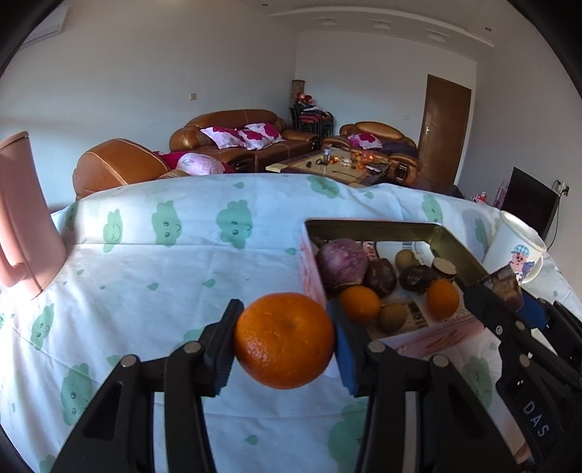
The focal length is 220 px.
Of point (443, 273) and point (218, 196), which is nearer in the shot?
point (443, 273)

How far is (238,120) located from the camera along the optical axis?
2580 mm

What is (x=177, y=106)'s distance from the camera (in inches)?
78.86

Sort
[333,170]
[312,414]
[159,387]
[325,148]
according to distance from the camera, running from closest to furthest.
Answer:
1. [159,387]
2. [312,414]
3. [333,170]
4. [325,148]

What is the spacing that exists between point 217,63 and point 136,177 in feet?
8.19

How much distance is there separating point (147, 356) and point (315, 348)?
0.14 meters

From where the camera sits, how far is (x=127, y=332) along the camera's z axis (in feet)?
0.50

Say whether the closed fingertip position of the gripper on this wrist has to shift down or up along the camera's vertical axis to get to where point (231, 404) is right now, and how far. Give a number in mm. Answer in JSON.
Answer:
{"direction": "down", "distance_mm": 71}

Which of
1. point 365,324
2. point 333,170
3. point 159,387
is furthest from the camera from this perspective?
point 333,170

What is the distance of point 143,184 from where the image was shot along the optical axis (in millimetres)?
275

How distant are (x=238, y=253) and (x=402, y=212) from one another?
0.22 m

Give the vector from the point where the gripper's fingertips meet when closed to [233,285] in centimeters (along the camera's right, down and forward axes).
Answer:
(-5.0, 0.1, 8.3)

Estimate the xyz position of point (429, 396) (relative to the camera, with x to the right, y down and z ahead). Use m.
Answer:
(0.049, 0.050, 0.051)

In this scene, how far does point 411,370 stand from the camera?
0.06 m

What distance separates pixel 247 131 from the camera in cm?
245.6

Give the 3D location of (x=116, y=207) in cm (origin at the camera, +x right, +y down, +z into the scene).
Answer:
(-24.1, -5.9, 24.9)

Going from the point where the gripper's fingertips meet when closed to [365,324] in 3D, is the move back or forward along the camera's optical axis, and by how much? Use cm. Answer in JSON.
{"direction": "forward", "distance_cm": 3.3}

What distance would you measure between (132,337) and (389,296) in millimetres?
248

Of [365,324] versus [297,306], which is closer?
[297,306]

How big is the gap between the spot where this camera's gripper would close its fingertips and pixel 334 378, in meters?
0.07

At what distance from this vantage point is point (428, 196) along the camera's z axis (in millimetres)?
291

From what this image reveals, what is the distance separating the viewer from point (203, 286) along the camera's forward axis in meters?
0.21

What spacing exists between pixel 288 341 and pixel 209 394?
37 mm

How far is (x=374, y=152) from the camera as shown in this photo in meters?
2.81

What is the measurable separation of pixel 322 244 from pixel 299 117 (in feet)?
13.45

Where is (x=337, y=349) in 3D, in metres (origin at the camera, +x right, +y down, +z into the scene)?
(0.024, 0.045, 0.090)

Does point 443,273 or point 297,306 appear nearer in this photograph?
point 297,306
